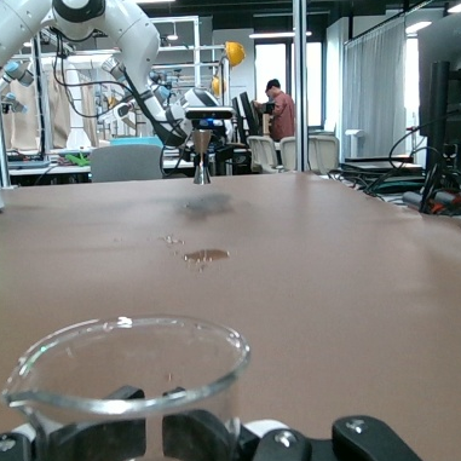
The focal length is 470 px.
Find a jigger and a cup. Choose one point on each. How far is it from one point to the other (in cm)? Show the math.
Jigger: at (202, 137), depth ≈ 96.3 cm
Cup: at (110, 456), depth ≈ 10.4 cm
Gap in the image plane ≈ 23.4 cm
Depth gap = 96.3 - 10.4 = 85.9 cm
Total distance = sqrt(gap in the image plane^2 + depth gap^2) = sqrt(23.4^2 + 85.9^2) = 89.0 cm
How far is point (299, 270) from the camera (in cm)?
60.4
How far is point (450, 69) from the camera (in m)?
1.16
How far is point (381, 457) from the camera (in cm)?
9.2
